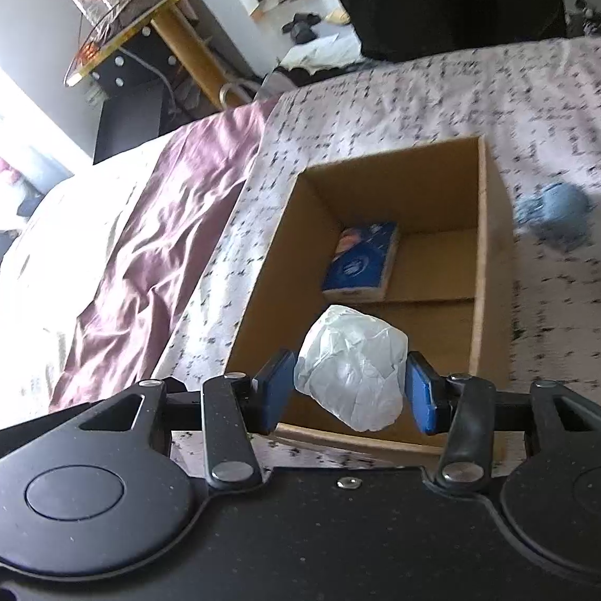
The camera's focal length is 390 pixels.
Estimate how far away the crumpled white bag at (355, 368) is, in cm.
13.9
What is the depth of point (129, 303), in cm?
49.5
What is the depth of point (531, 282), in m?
0.28
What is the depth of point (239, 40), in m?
1.52
